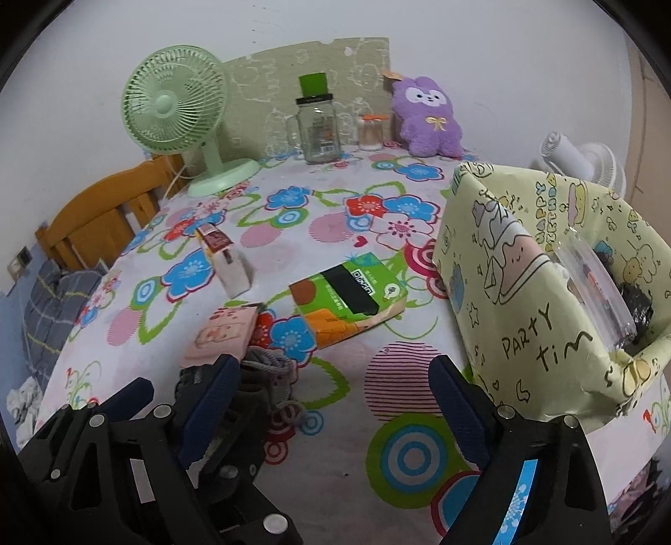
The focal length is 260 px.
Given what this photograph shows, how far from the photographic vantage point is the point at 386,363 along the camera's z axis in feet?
0.521

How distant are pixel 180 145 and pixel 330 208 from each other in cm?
31.6

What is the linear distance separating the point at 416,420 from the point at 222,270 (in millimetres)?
180

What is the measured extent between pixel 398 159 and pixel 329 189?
7.12 inches

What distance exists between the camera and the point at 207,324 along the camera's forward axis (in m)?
0.165

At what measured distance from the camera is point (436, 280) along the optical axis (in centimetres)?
20.5

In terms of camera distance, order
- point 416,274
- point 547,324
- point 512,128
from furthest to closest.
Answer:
point 512,128 → point 416,274 → point 547,324

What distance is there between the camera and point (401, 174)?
38.2 centimetres

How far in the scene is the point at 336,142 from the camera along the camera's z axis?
1.433 ft

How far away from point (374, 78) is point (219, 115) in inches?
14.13

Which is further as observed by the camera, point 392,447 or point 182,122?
point 182,122

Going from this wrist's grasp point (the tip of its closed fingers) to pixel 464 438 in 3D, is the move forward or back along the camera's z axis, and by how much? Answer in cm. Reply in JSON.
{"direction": "back", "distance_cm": 5.8}

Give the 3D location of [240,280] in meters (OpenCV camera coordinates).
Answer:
(-0.082, -0.006, 0.218)

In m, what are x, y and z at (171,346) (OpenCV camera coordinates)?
(-0.141, 0.052, 0.190)

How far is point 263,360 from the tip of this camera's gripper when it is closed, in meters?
0.045

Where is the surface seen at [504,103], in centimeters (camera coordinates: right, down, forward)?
(45.9, -49.5, 44.4)

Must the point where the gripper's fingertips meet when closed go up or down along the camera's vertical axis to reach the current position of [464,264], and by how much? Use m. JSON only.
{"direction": "up", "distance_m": 0.050}

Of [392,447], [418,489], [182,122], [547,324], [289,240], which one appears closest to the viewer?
[547,324]

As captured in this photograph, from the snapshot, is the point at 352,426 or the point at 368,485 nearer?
the point at 368,485

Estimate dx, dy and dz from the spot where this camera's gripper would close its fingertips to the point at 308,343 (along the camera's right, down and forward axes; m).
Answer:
(-0.018, 0.003, 0.049)

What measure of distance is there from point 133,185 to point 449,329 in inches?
32.32

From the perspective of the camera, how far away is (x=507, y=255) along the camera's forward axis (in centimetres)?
9.1

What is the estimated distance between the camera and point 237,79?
1.391 ft

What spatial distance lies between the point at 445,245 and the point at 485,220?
0.063 metres

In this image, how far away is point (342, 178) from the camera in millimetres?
390

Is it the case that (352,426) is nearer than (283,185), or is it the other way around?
(352,426)

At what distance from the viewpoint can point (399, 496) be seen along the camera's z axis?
98 mm
